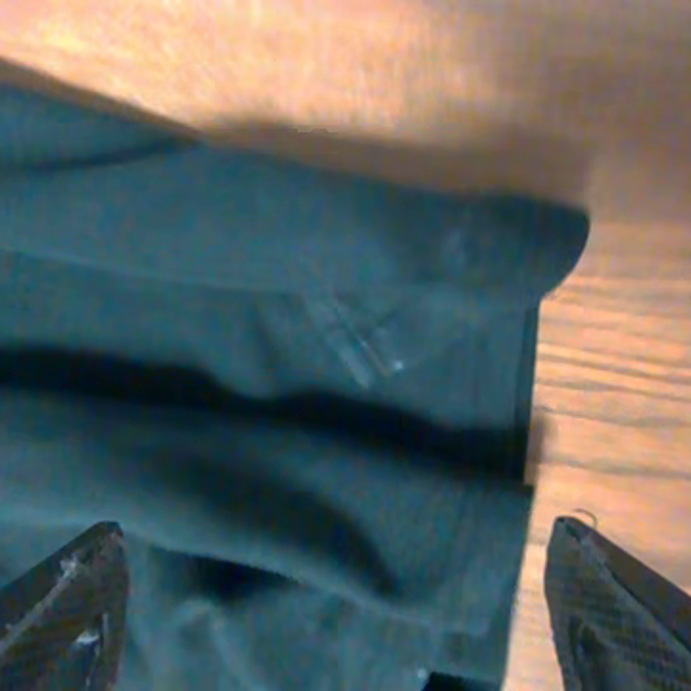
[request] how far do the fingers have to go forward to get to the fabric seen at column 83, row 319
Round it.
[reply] 15 cm
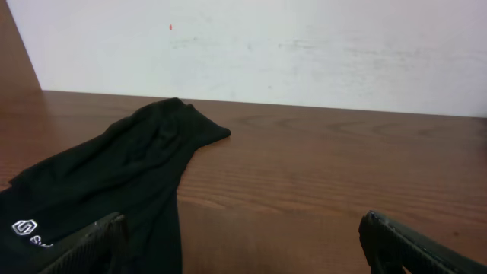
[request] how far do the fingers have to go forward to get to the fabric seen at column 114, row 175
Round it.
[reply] 20 cm
